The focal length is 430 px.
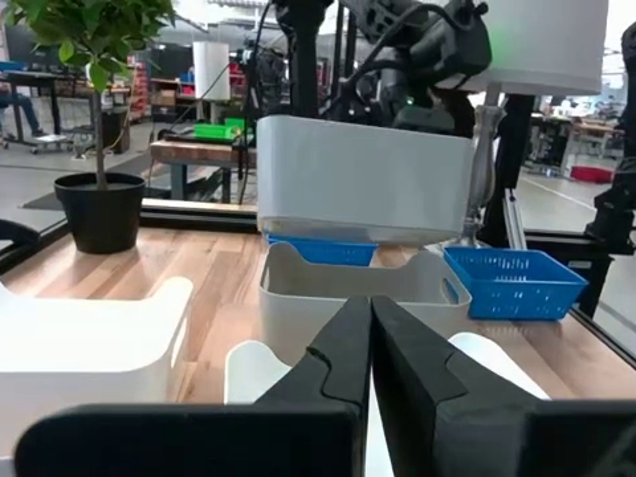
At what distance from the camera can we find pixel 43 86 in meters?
4.963

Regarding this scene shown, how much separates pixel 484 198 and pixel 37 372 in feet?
1.863

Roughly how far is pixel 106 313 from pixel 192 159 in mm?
1457

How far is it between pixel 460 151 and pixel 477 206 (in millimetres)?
292

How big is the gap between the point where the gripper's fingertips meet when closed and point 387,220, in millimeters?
253

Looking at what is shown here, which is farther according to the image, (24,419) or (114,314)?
(114,314)

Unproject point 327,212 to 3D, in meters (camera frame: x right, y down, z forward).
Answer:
(0.008, -0.021, 0.348)

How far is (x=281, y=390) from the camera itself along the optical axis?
6.1cm

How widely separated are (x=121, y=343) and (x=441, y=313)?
0.305 metres

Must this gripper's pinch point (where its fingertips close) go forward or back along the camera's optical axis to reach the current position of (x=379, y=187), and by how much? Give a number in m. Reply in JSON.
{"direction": "forward", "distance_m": 0.242}

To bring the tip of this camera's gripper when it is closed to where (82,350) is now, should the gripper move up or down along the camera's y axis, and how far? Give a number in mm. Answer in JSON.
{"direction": "down", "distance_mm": 84}

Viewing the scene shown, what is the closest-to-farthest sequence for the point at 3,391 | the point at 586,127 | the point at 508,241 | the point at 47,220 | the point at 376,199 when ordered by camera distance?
the point at 3,391 → the point at 376,199 → the point at 508,241 → the point at 47,220 → the point at 586,127

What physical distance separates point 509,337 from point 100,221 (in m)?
0.558

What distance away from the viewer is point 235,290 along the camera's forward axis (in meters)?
0.556

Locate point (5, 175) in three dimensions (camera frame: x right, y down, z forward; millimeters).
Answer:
(-3035, -613, 4267)

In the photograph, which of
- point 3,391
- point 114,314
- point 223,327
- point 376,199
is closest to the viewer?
point 3,391

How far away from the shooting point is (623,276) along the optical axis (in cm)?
283.1

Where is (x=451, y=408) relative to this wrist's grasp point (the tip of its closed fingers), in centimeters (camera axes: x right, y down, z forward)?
(0.3, 0.3, -5.3)

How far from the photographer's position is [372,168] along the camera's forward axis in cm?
34.8

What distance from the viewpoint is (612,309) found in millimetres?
2360

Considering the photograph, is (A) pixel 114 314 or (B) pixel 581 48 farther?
(B) pixel 581 48

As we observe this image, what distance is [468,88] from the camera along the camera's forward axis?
1.659 ft

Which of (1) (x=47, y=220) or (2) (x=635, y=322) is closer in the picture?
(2) (x=635, y=322)

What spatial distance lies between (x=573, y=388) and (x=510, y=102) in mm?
506

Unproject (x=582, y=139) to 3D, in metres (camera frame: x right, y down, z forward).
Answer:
(2.692, -1.007, 4.235)

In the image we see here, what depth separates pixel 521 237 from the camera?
2.386ft

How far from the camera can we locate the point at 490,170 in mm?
618
